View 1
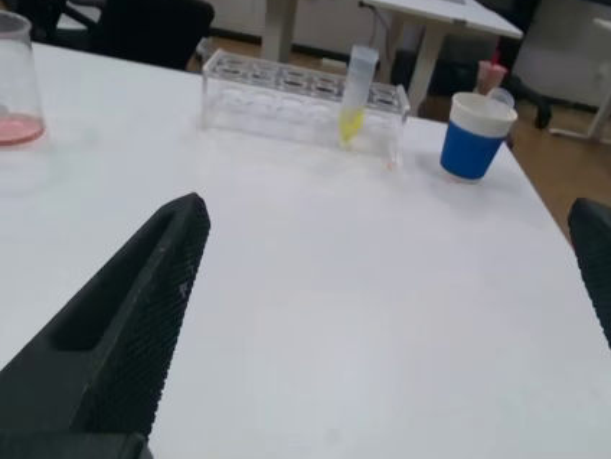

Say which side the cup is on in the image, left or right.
Right.
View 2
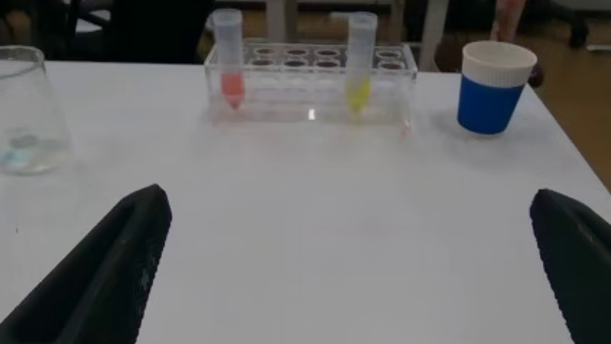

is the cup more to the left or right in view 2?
Right.
